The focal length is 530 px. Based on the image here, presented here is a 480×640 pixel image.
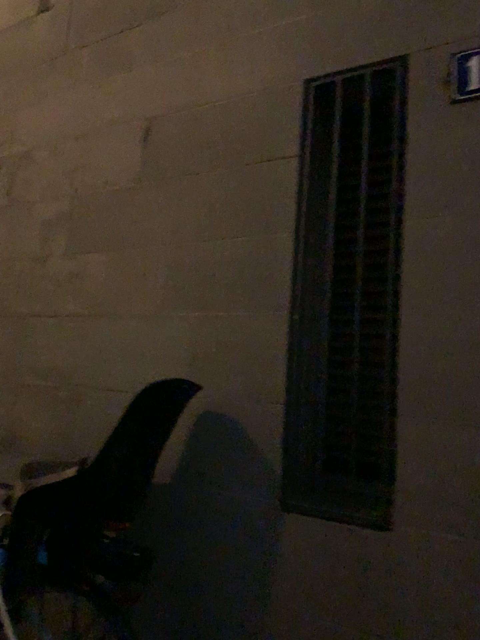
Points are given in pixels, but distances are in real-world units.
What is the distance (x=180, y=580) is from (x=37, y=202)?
5.72 feet

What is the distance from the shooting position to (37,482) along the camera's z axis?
180cm

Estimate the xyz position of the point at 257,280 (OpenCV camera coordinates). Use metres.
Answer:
(0.06, -0.11, 1.82)

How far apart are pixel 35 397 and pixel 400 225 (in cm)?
165

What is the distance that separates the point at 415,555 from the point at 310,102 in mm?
1455

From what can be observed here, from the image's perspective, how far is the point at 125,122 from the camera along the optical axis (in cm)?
228

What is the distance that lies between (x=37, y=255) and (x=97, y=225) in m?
0.38

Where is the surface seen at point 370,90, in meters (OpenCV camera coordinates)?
(0.47, -0.81, 1.93)

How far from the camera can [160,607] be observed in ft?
5.89

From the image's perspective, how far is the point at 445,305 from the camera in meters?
1.48

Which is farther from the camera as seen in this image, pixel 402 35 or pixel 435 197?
pixel 402 35

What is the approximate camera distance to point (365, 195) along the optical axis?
1968 millimetres

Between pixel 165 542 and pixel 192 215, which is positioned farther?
pixel 192 215

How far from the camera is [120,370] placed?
2.08 metres

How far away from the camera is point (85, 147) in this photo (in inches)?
94.0

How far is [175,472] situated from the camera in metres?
1.86

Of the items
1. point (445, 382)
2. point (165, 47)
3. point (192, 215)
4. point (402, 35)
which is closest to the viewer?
point (445, 382)

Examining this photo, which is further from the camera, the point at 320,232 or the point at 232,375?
the point at 320,232

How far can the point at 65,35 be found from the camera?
2.57 meters

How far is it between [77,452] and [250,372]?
2.75 ft

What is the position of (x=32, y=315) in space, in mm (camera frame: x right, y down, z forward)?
(-924, 9, 2393)

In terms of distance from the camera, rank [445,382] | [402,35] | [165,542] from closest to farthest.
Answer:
[445,382], [402,35], [165,542]

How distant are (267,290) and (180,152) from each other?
0.70 meters
